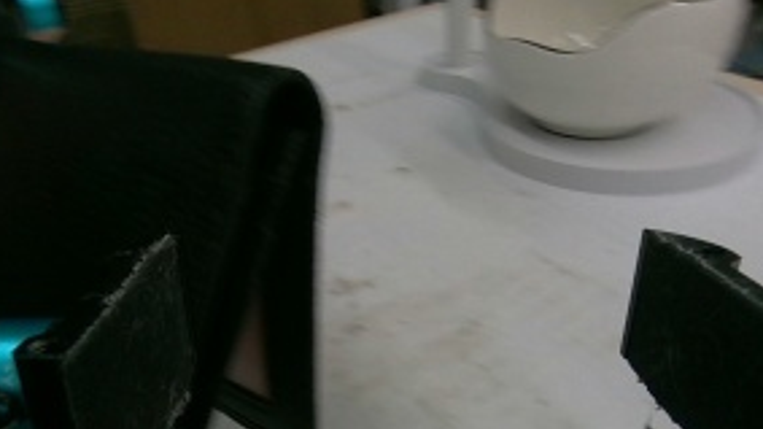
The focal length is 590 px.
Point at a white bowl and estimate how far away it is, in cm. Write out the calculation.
Position in the image: (613, 47)
Edge pixels: (489, 56), (729, 56)
Size in the image = 729 - 489 = 240 px
Real size ~ 12.3 cm
Distance = focal length * real size / size in the image = 590 * 12.3 / 240 = 30.2 cm
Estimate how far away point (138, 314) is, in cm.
8.6
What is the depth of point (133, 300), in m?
0.084
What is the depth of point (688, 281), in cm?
9.2
